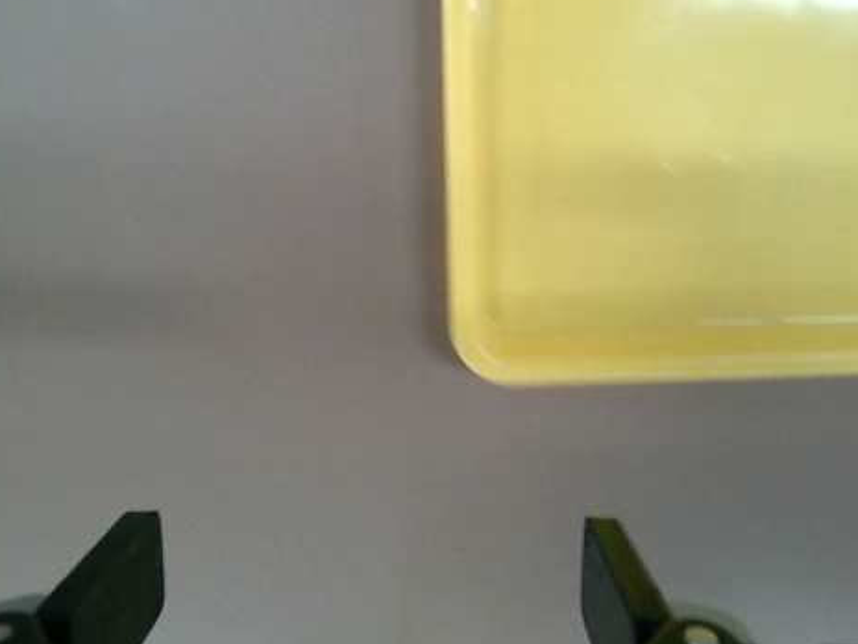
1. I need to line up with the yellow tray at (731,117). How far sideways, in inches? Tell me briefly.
Close to 7.6 inches right.
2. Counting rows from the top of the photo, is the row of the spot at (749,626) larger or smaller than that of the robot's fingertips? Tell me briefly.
The row number is larger for the spot at (749,626).
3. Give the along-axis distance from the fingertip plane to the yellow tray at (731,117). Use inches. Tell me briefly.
10.6 inches or so.
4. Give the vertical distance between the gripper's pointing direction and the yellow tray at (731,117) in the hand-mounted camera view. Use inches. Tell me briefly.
You need 4.7 inches up.
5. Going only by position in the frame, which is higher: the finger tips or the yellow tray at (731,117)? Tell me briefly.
The yellow tray at (731,117) is higher in the frame.
